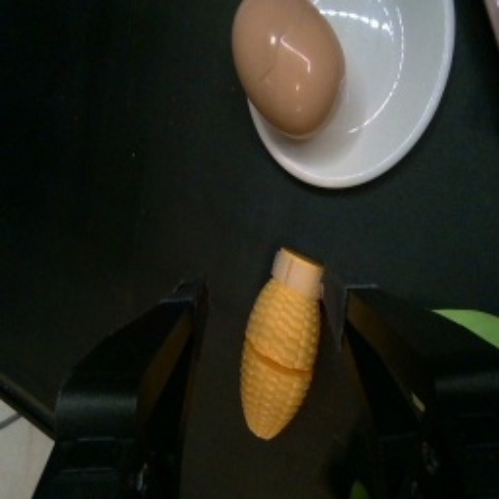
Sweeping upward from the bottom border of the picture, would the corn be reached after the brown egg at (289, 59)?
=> no
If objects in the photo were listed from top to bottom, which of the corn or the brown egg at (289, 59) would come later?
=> the corn
